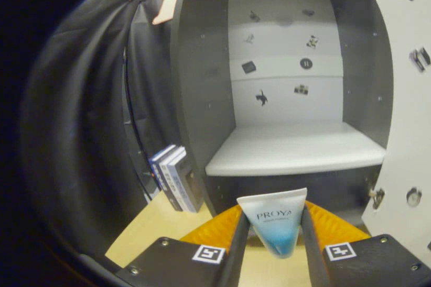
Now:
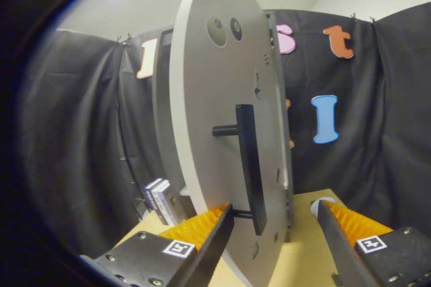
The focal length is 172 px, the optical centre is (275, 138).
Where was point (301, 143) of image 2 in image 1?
hidden
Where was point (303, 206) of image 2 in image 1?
hidden
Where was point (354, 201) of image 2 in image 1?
hidden
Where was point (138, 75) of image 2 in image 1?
[154, 21]
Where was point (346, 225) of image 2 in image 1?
on the gripper
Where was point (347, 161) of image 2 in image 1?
hidden
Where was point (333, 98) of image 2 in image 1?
hidden
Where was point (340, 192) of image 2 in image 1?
hidden
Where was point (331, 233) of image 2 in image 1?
on the gripper
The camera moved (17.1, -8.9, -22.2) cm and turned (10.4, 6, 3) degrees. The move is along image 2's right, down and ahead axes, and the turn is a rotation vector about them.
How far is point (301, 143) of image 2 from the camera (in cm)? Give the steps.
Same point in image 1: hidden, so can't triangulate
Depth by eye ≈ 94.4 cm
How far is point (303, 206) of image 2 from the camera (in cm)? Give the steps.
Same point in image 1: hidden, so can't triangulate
Depth by eye ≈ 84.5 cm
